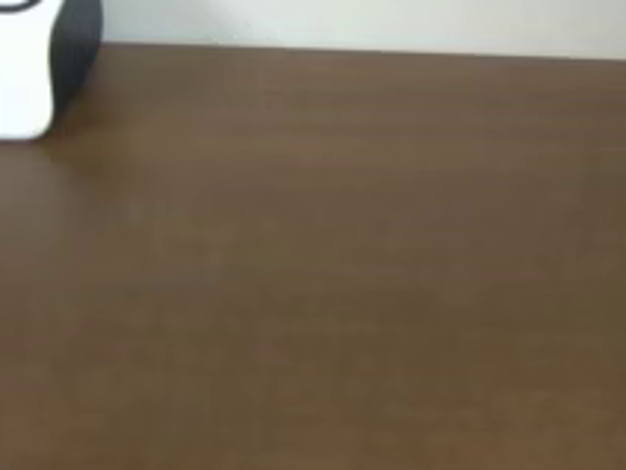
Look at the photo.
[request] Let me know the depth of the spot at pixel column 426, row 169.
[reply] Roughly 49.5 cm from the viewpoint.
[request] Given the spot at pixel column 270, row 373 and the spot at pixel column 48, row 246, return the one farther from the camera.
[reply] Farther: the spot at pixel column 48, row 246
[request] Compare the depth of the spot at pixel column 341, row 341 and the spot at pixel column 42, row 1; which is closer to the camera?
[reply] The spot at pixel column 341, row 341 sits closer.
